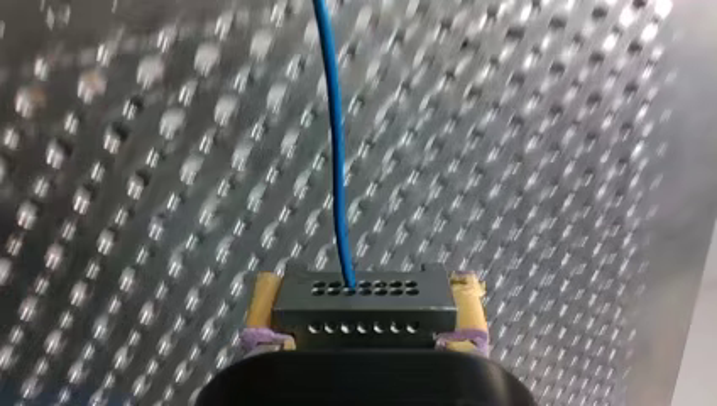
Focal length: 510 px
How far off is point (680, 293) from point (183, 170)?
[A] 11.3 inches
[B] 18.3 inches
A
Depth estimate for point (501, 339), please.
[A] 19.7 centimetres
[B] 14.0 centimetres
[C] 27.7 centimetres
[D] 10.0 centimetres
C
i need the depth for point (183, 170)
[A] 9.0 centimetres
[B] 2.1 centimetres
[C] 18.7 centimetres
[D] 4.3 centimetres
C
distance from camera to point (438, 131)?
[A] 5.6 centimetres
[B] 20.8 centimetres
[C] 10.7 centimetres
B
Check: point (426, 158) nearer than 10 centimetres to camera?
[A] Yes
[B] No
B
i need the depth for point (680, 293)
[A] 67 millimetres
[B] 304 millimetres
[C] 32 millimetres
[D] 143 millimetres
B
